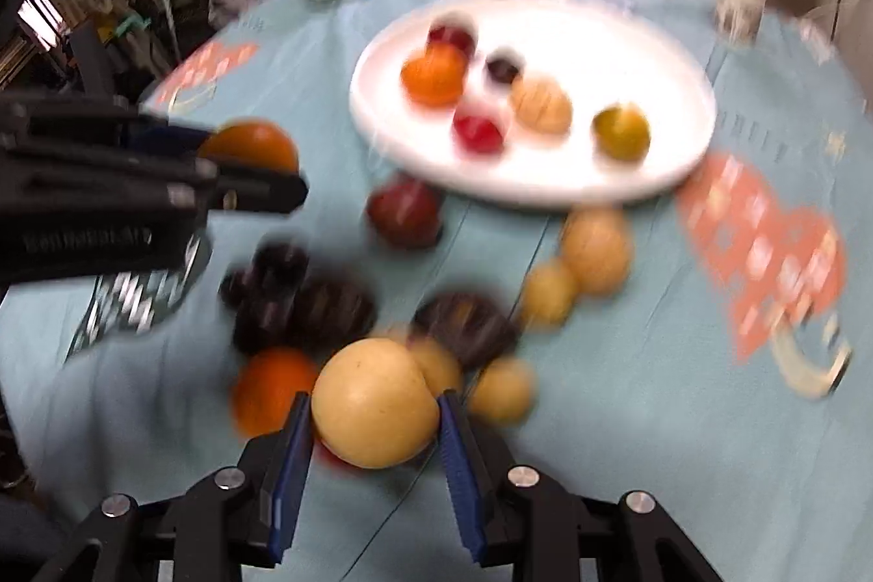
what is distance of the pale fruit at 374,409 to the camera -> 10.3 centimeters
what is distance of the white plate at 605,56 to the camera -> 23.8 centimeters
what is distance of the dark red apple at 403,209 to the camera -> 19.2 centimeters
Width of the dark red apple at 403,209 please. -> 3.8 centimeters
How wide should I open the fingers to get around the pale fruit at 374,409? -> 3.3 centimeters
